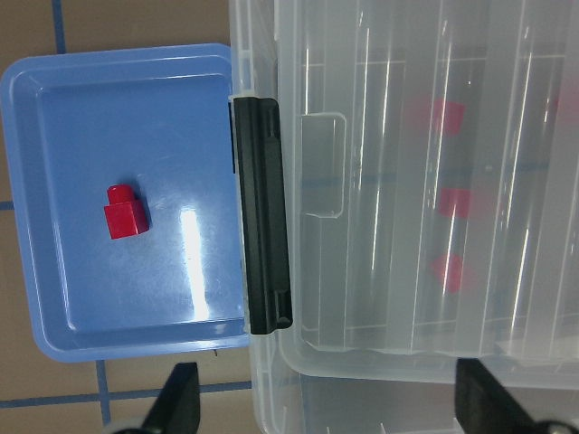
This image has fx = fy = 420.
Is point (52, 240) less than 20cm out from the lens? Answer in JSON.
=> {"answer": false}
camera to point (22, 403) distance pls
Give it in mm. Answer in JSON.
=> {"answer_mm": 494}
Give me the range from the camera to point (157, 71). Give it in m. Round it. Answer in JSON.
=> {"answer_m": 0.45}
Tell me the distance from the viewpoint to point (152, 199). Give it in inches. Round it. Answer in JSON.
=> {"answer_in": 19}
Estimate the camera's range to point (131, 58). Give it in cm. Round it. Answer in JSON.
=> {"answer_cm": 43}
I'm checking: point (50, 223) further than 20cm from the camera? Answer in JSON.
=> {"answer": true}
